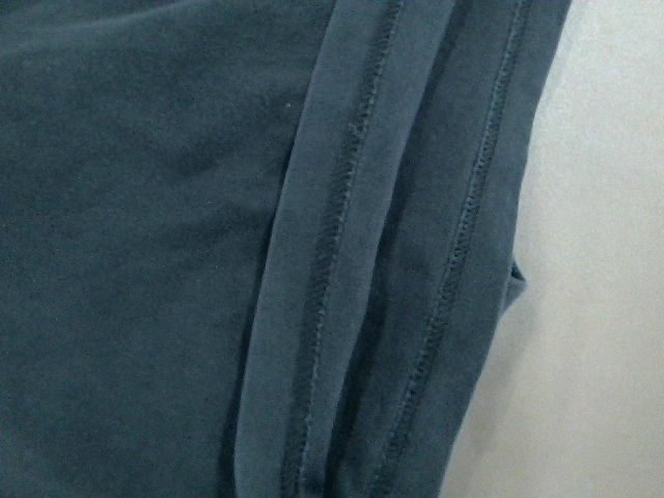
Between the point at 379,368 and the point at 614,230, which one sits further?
the point at 614,230

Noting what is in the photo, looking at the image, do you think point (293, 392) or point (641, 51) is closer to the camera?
point (293, 392)

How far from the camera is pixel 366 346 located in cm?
15.7

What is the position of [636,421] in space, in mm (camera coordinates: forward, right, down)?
(174, 111, 64)

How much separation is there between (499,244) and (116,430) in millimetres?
134

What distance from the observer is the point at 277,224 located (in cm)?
15.8

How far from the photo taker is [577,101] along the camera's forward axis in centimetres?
18.5

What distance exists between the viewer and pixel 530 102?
0.173m

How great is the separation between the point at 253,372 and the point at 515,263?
96mm

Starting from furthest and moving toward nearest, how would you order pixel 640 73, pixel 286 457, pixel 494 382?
1. pixel 640 73
2. pixel 494 382
3. pixel 286 457

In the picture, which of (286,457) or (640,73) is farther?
(640,73)

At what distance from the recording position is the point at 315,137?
0.533 feet

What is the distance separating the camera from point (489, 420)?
6.57 inches

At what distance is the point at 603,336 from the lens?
0.577 feet

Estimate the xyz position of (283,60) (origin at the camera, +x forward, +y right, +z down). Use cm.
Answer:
(16.4, -1.7, -6.4)

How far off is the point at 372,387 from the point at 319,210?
60 millimetres

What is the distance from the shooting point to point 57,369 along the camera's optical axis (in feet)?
0.469

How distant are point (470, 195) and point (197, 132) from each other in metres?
0.094

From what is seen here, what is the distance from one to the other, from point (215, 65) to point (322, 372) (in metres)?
0.107

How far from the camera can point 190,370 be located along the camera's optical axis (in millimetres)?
149

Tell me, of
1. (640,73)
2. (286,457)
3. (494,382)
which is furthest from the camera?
(640,73)

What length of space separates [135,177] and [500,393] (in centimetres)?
14.3

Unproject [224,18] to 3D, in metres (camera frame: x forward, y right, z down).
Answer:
(0.163, -0.037, -0.078)
